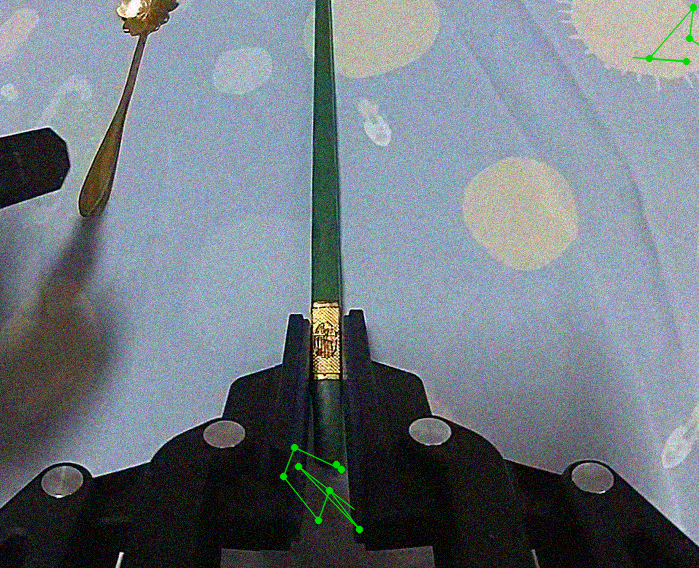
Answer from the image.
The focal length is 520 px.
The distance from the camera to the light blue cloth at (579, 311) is 13 centimetres.
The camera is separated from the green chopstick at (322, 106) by 16 centimetres.
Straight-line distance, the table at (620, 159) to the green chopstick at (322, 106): 10 centimetres.
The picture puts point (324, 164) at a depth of 15 centimetres.
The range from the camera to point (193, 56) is 18 centimetres.
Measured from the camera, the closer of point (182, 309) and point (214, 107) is point (182, 309).
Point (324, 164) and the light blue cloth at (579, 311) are 8 centimetres apart.
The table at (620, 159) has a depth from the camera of 14 centimetres.
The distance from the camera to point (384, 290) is 14 centimetres.
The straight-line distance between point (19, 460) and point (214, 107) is 14 centimetres.
